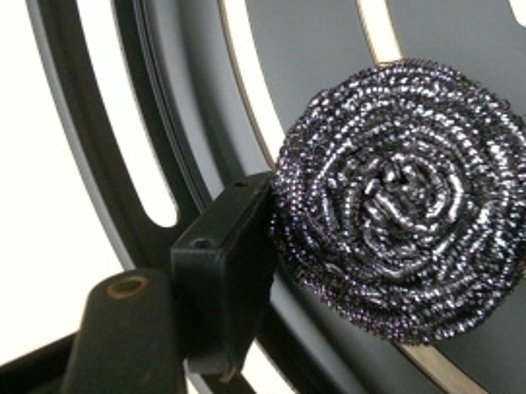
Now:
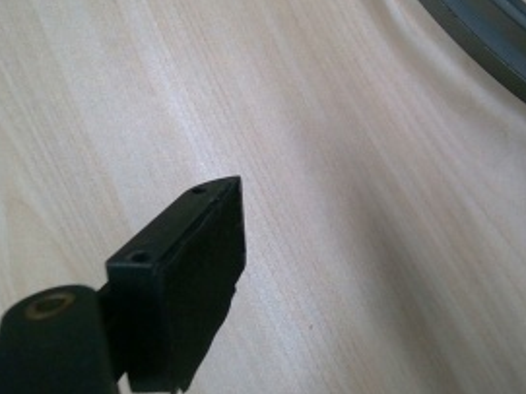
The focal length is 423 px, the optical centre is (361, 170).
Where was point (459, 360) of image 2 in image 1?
out of view
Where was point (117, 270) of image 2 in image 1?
on the gripper
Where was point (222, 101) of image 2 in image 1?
out of view
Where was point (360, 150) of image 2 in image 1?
out of view
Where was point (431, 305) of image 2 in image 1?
out of view
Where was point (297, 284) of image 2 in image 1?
out of view
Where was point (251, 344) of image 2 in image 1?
out of view
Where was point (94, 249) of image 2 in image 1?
out of view
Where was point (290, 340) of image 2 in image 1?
out of view
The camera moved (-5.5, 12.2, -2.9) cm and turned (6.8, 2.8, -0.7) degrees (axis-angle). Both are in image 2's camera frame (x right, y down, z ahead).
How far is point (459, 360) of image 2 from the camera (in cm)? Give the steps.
Same point in image 1: out of view, so can't triangulate
Depth by eye ≈ 14.1 cm
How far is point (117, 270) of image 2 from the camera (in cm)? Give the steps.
Same point in image 1: it moves with the camera, so can't triangulate
Depth by eye ≈ 6.2 cm
